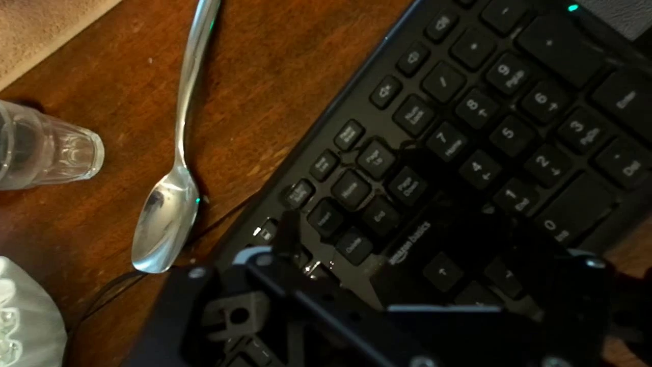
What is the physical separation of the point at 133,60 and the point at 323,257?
0.600ft

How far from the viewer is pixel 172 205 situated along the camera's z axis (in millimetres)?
222

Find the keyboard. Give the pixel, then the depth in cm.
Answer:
(449,84), 16.8 cm

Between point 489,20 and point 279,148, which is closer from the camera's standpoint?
point 489,20

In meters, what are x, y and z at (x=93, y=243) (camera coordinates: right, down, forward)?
(-0.161, 0.040, 0.256)

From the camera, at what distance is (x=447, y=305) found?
0.562ft

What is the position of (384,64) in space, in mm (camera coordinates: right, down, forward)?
(26, -57, 178)

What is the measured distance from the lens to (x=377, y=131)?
0.589 ft

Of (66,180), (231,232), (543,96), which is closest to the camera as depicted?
(543,96)

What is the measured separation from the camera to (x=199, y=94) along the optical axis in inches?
9.12

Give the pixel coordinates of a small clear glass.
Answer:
(56, 148)

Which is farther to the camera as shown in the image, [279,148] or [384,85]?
[279,148]

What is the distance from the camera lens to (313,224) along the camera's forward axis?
0.187m

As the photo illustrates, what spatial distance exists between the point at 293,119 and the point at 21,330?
0.215m

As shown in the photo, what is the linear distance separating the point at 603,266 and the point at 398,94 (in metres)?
0.105

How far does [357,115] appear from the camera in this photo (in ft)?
0.596

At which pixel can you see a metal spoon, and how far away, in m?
(165, 218), 0.221 m

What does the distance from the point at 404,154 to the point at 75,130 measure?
0.685ft

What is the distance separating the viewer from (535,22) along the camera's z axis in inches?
6.25

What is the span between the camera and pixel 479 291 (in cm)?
16.7
